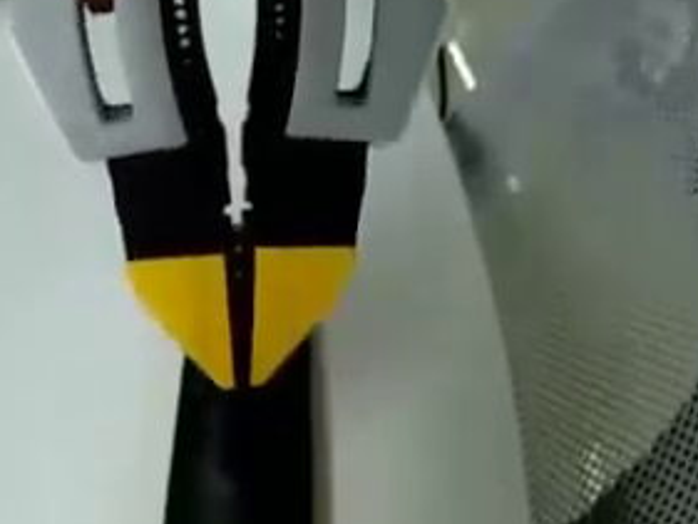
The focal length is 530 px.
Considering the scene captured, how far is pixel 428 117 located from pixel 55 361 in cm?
22.2

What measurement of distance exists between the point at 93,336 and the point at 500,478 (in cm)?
14.8

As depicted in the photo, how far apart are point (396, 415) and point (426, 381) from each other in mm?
17

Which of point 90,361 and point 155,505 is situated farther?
point 90,361

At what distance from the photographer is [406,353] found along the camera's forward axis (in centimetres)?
18.1

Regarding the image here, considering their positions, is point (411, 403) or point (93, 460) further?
point (411, 403)

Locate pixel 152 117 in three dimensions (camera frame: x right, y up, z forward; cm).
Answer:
(-3.4, 2.7, 8.8)

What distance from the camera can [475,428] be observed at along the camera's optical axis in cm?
16.4

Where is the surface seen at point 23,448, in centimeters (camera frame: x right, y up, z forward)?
(-10.4, -6.1, 14.0)

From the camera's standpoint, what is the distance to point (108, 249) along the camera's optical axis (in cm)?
20.0

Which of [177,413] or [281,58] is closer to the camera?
[281,58]

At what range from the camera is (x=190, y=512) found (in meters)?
0.13

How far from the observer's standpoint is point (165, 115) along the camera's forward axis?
3.49 inches

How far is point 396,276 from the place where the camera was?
0.20 metres

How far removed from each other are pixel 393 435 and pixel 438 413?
17 mm

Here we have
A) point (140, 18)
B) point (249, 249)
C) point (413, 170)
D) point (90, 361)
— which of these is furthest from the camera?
point (413, 170)

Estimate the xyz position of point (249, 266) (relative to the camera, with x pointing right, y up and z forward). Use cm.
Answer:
(-2.2, -0.1, 11.5)

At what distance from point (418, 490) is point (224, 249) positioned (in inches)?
3.74

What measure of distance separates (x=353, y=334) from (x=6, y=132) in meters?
0.23

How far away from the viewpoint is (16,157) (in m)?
0.24

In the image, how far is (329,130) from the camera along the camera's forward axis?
0.327 feet

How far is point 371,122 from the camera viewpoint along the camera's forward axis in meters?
0.10

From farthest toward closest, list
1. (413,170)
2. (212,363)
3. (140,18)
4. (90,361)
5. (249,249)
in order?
(413,170) → (90,361) → (212,363) → (249,249) → (140,18)
